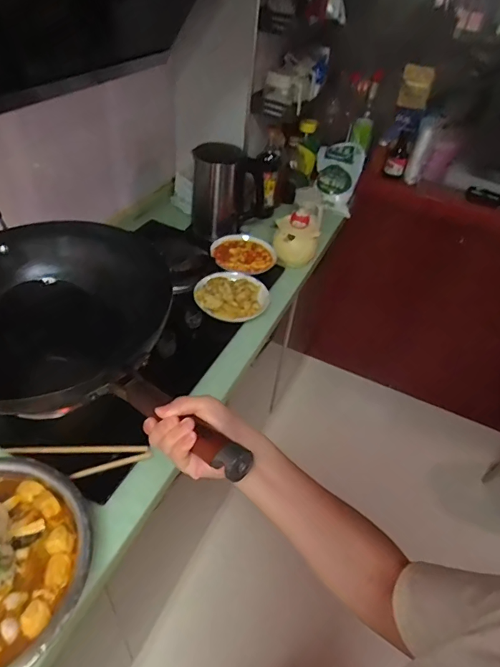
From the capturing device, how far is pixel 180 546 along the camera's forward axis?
1.369m

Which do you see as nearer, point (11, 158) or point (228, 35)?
point (11, 158)

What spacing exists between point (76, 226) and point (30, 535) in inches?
16.80

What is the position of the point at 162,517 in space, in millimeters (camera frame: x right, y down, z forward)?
(-270, 570, 1363)

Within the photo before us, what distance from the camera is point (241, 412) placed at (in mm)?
2265

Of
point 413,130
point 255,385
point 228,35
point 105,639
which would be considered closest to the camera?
point 228,35

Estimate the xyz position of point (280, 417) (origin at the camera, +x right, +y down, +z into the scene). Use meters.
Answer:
(0.163, 0.450, 2.351)

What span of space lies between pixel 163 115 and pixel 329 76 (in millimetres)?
549

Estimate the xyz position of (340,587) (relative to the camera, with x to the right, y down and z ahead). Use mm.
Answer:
(87, 244, 421)

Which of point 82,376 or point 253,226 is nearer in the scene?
point 82,376

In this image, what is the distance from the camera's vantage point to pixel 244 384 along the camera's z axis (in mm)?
2243

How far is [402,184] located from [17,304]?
1.324 metres

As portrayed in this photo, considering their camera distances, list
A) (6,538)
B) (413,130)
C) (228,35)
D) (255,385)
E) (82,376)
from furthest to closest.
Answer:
(255,385) → (413,130) → (228,35) → (82,376) → (6,538)

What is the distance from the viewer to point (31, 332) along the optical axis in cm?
65.5

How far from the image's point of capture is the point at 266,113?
4.141ft

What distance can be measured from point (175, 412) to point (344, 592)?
236 mm

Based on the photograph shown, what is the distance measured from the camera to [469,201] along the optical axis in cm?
161.0

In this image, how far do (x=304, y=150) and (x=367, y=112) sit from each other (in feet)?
0.781

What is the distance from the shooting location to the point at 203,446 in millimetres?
412

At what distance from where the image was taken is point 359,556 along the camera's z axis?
42.1 centimetres

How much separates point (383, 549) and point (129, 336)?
0.460m

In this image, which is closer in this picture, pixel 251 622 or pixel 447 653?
pixel 447 653

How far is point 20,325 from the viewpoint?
2.127ft
